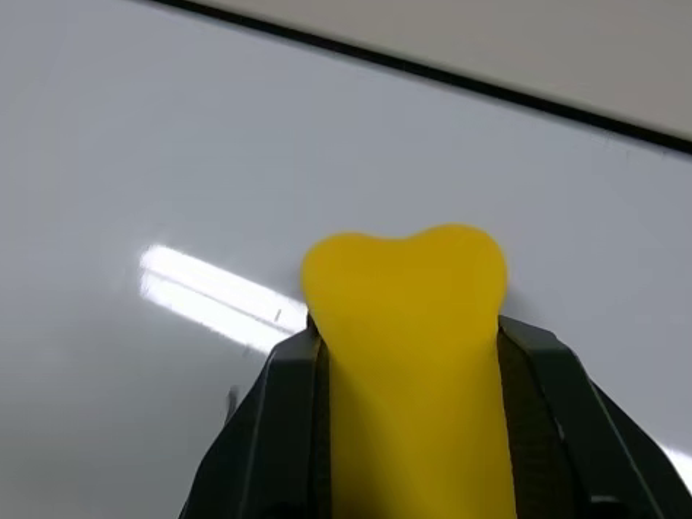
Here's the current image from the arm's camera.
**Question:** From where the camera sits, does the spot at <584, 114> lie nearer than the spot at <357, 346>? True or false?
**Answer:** False.

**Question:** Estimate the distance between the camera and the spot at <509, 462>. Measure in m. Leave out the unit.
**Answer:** 0.084

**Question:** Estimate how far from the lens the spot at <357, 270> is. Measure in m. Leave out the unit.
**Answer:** 0.099

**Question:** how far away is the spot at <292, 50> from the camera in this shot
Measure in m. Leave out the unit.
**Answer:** 0.141

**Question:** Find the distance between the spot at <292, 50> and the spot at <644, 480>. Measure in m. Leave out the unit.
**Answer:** 0.118

